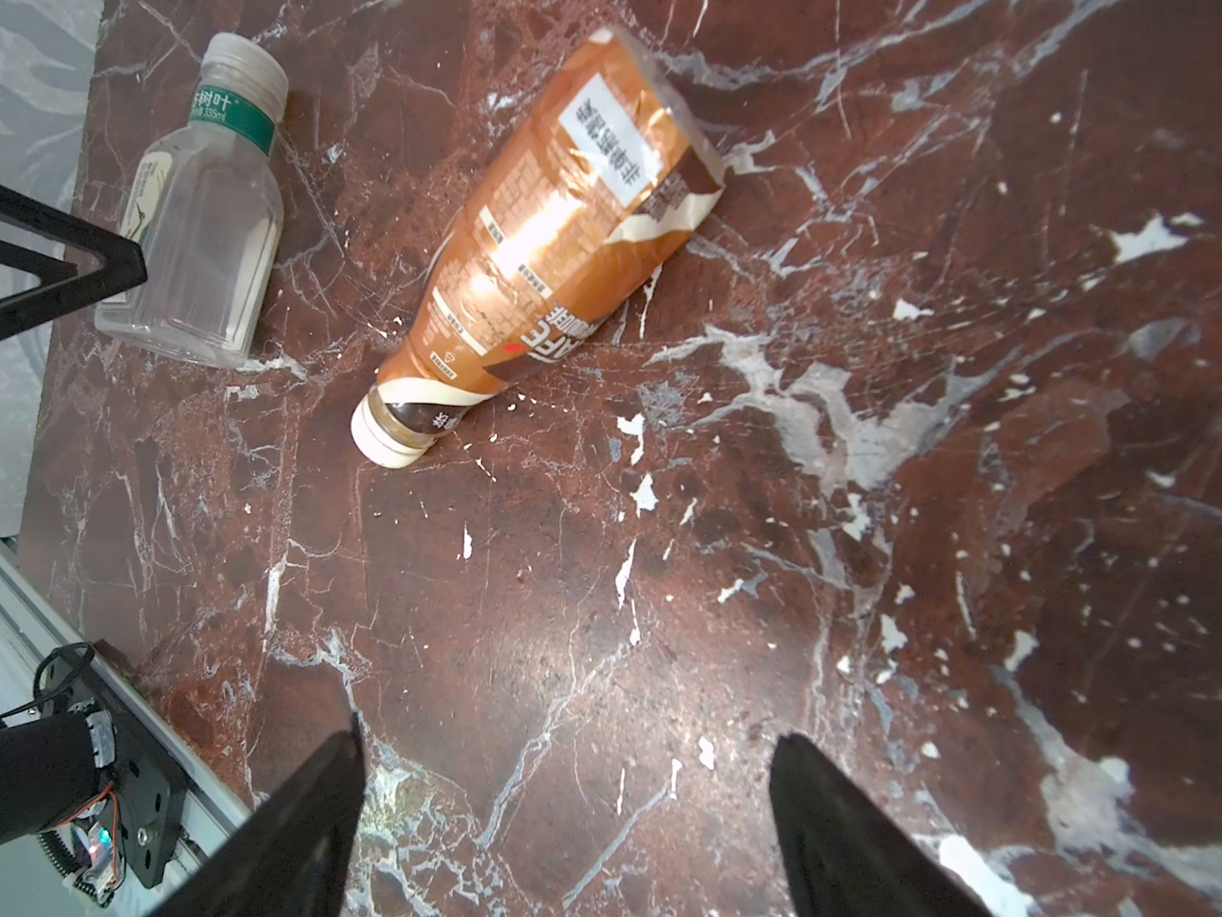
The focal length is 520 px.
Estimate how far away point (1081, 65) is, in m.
0.134
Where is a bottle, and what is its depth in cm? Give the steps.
Location: (205, 205)
Endpoints: (166, 354), (252, 42)
Apparent size = sqrt((252 - 166)**2 + (354 - 42)**2) = 324 px
Actual size ~ 16.6 cm
Depth = focal length * actual size / apparent size = 520 * 16.6 / 324 = 26.6 cm
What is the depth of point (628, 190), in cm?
13.5
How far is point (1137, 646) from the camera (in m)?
0.123
